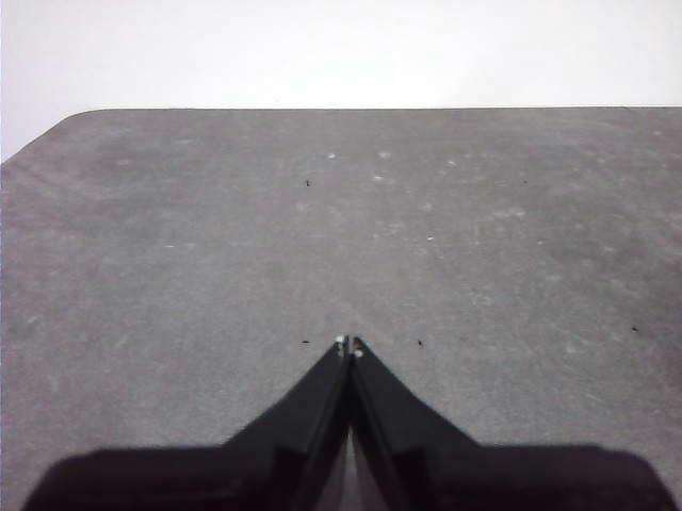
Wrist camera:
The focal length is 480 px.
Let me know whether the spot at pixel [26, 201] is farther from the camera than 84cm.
Nope
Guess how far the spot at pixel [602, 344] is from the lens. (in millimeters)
313mm from the camera.
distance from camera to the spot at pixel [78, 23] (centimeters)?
66.8cm from the camera.
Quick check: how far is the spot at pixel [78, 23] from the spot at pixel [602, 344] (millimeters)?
It's about 745mm.
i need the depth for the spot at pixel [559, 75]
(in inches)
29.9in.
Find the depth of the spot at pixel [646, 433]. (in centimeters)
Somewhere near 25.5cm.
